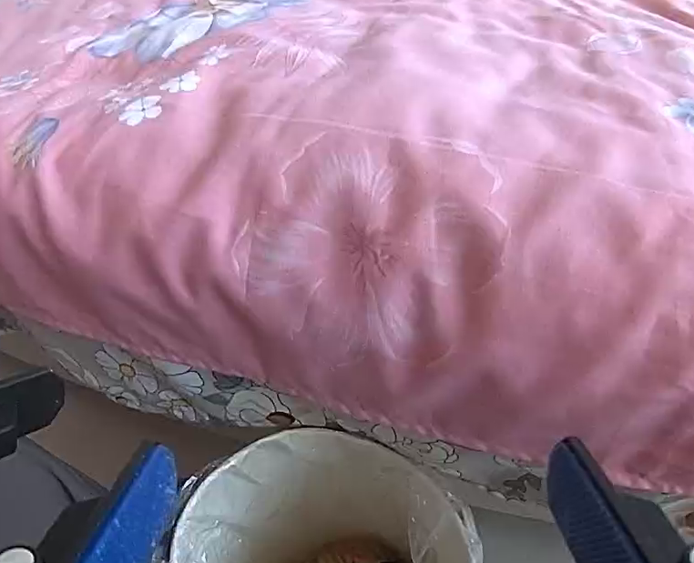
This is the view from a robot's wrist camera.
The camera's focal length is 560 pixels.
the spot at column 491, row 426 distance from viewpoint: 32 centimeters.
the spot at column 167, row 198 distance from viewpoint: 34 centimeters.
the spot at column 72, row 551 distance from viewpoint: 7 centimeters.
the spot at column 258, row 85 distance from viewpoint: 37 centimeters.
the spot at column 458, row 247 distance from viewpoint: 29 centimeters.
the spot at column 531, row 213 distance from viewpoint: 28 centimeters.
